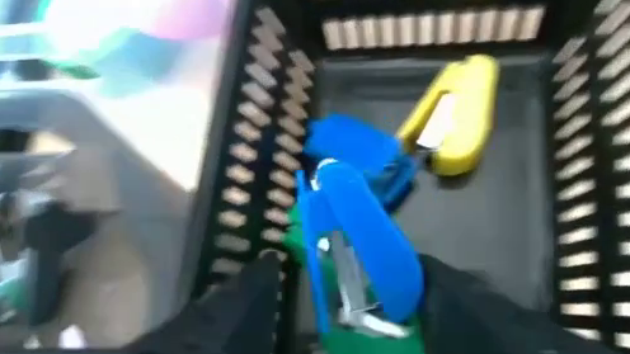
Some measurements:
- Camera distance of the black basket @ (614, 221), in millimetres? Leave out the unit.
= 102
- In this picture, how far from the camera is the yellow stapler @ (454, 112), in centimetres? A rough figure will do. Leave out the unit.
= 14
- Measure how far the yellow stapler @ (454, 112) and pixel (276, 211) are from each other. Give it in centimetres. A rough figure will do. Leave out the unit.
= 7
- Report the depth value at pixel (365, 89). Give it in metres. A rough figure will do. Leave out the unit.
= 0.17
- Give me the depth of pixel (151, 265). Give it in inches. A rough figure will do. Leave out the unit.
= 6
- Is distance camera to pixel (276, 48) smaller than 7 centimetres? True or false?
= false
